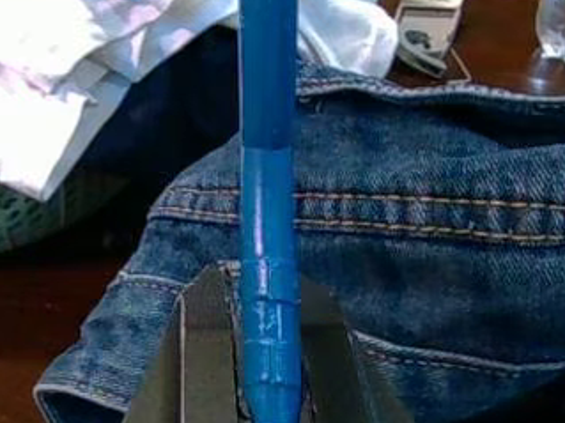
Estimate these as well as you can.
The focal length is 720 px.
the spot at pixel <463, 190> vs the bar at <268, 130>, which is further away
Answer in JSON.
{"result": "spot at pixel <463, 190>"}
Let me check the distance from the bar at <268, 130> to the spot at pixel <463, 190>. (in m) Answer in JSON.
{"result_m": 0.114}
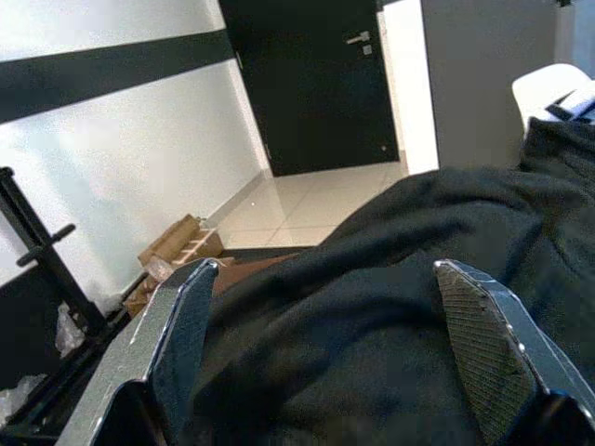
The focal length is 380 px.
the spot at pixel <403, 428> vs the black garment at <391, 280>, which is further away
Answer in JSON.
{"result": "black garment at <391, 280>"}
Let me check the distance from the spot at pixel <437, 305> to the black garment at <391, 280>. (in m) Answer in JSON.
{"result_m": 0.015}
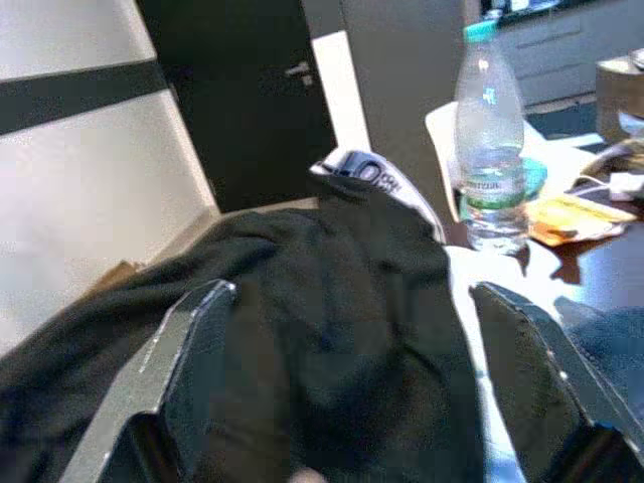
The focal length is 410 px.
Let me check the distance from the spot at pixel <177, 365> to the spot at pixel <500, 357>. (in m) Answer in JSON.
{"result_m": 0.071}
